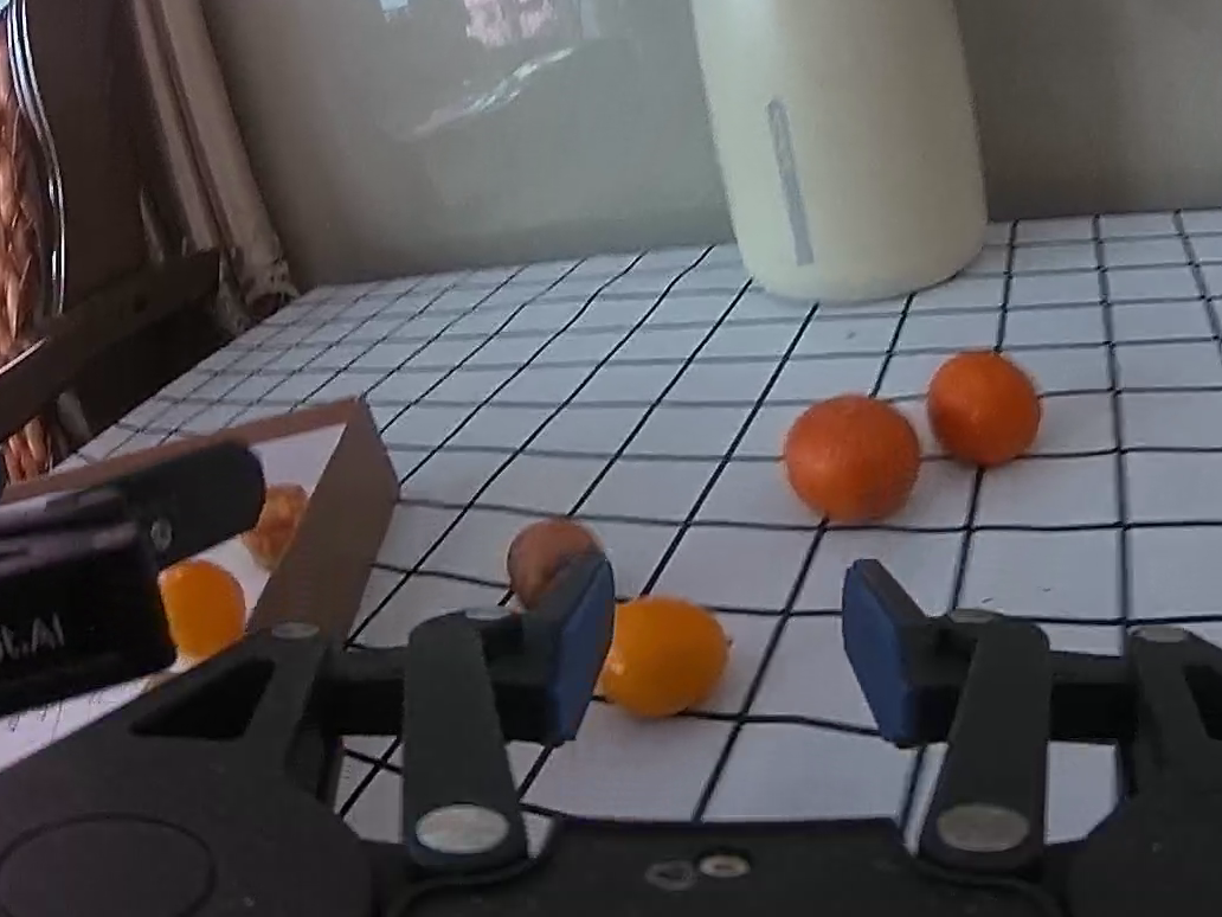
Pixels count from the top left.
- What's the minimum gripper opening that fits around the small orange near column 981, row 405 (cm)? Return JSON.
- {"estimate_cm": 3.6}
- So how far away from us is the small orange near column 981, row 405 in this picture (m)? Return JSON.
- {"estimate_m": 0.271}
